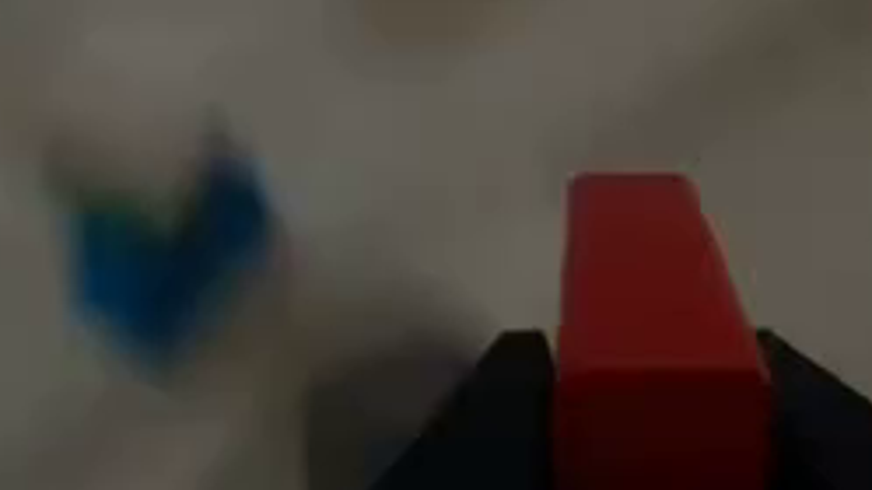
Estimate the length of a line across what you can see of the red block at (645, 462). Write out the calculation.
Actual size ≈ 1.5 cm
Edge pixels: (555, 462), (768, 462)
Size in pixels = 768 - 555 = 213 px
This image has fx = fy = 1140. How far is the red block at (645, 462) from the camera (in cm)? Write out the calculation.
Distance from the camera = focal length * actual size / size in pixels = 1140 * 1.5 / 213 = 8.0 cm
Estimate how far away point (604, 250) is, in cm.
11.3
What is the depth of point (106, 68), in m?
0.411
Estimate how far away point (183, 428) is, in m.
0.330
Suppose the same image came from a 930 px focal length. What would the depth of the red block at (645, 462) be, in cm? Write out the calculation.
Distance from the camera = focal length * actual size / size in pixels = 930 * 1.5 / 213 = 6.5 cm
